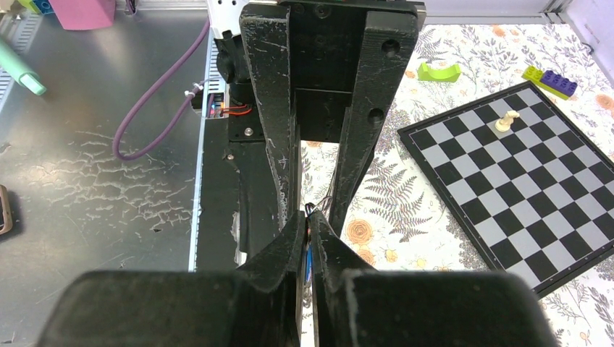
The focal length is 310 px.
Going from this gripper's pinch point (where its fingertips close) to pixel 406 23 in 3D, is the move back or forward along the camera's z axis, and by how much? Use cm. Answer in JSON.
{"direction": "back", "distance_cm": 2.2}

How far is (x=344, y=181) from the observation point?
16.0 centimetres

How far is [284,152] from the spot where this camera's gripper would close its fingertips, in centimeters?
3.5

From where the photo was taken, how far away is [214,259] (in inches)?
17.16

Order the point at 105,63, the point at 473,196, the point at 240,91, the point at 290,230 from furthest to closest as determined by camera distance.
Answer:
the point at 105,63 > the point at 240,91 > the point at 473,196 > the point at 290,230

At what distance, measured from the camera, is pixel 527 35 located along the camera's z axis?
2.311 feet

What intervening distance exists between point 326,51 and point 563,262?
0.498m

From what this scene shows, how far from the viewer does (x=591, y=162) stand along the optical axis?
20.83 inches

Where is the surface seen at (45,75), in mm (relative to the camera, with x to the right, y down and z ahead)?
(-485, -187, 568)

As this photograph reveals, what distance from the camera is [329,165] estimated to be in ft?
1.698

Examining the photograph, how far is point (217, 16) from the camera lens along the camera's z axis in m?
0.413

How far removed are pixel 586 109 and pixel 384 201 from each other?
47.5cm

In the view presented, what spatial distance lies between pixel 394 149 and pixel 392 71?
417 millimetres

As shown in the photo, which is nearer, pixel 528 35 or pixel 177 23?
pixel 177 23

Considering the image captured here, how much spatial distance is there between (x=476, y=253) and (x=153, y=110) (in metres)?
0.576

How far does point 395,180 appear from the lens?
51.3 cm

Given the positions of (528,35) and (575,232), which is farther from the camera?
(528,35)

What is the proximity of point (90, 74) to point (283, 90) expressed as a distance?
601 millimetres

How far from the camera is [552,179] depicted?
1.666ft

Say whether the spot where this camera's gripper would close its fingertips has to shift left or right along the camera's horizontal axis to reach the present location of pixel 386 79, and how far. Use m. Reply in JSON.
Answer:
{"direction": "right", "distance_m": 0.035}

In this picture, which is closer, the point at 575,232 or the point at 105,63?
the point at 575,232

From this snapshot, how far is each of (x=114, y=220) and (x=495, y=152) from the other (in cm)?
61.2

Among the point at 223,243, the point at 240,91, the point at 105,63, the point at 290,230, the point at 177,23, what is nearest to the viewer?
the point at 290,230

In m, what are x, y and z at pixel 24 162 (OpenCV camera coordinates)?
(-0.450, -0.023, 0.487)

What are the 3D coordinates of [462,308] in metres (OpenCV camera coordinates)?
(0.015, 0.013, 0.032)

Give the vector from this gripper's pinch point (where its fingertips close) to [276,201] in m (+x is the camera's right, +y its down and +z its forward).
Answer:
(-0.051, 0.019, 0.334)

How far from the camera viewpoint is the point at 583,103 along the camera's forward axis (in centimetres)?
61.9
